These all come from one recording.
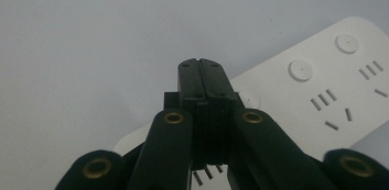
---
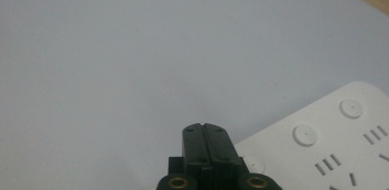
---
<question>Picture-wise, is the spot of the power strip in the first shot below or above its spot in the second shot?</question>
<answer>Above.</answer>
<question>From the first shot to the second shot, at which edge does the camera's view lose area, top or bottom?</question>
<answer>Bottom.</answer>
